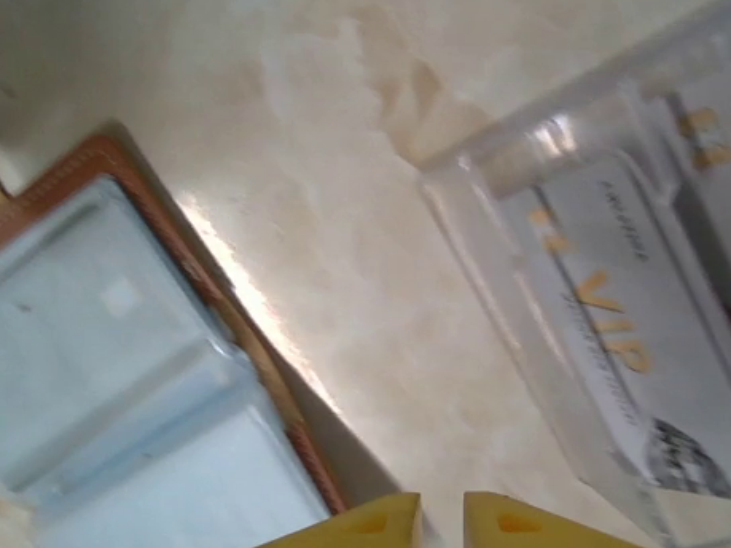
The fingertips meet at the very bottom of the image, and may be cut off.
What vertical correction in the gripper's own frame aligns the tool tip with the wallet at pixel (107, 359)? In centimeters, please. down by 2.7
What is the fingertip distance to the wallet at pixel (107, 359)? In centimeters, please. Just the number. 13.4
